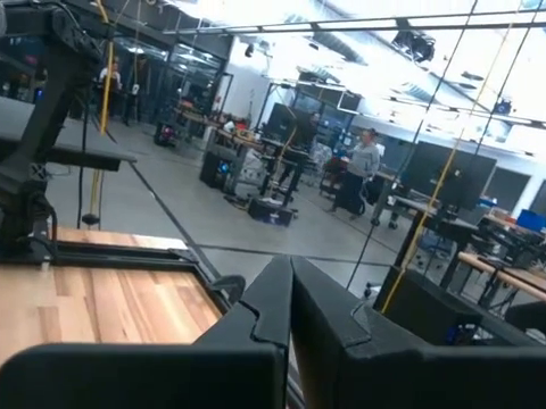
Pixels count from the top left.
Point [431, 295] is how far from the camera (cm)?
About 228.7 cm.
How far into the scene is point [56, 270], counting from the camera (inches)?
Somewhere near 26.3 in.
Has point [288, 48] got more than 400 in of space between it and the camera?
no
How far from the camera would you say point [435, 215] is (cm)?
291.7 cm, roughly.
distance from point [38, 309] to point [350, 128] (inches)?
~196.2 in
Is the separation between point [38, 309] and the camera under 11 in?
no
